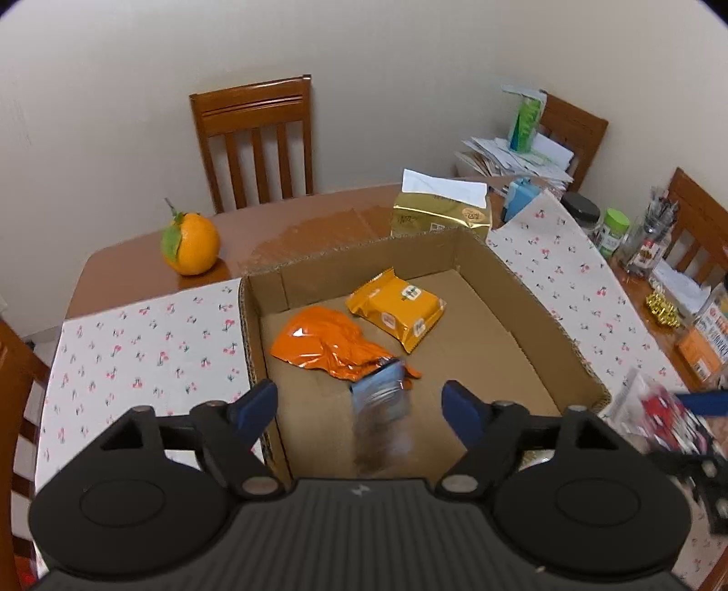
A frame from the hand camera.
Order the spot at pixel 540,495 and the orange foil packet @ 323,347 by distance to the camera: which is closest? the spot at pixel 540,495
Camera distance of the spot at pixel 191,356? 12.6 in
the yellow snack pack @ 395,311 vs the orange fruit @ 189,243, which is further away the orange fruit
Need depth of the cardboard box @ 523,291 from the camera. 11.6 in
From this vantage point, how far off is the spot at pixel 616,153? 34.8 in
